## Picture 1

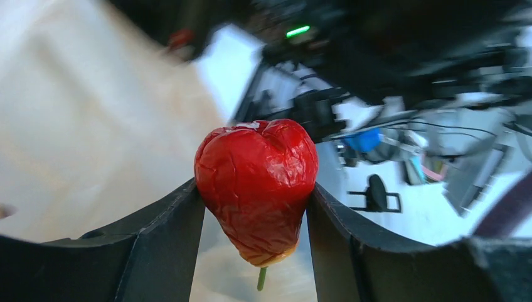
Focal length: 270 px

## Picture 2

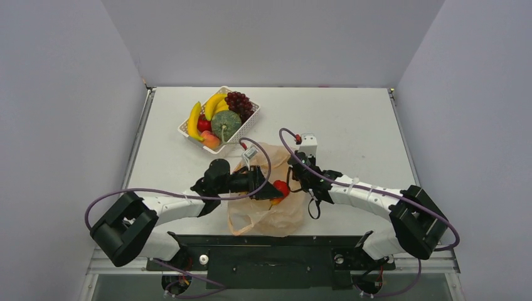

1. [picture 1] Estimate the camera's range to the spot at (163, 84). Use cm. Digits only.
31.2
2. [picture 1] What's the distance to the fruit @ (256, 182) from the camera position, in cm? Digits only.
10.7
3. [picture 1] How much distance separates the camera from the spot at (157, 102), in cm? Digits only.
30.0
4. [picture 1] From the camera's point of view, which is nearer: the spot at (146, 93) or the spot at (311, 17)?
spot at (311, 17)
